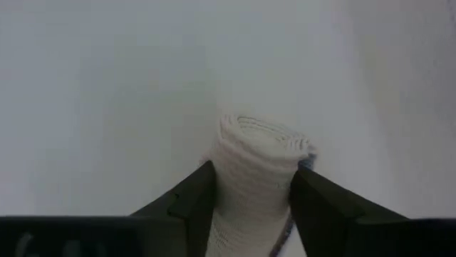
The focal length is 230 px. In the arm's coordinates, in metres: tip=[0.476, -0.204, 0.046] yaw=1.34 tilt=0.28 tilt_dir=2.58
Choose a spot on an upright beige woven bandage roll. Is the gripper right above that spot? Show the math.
Upright beige woven bandage roll: at (254, 178)
Spot straight below the gripper: (250, 169)
Error right in the image ≈ -0.002 m
Error up in the image ≈ 0.001 m
Image right, in the arm's axes = (cos(yaw), sin(yaw)) = (cos(1.34), sin(1.34)) = (0.229, 0.973)
Image up, in the arm's axes = (-sin(yaw), cos(yaw)) = (-0.973, 0.229)
Move = error right × image right + error up × image up = -0.002 × (0.229, 0.973) + 0.001 × (-0.973, 0.229) = (-0.001, -0.002) m
Target = tip + move = (0.476, -0.204) + (-0.001, -0.002) = (0.475, -0.206) m
Length of the move = √((-0.001)² + (-0.002)²) = 0.002 m
Lined up (within 0.02 m)? 0.002 < 0.02, so yes
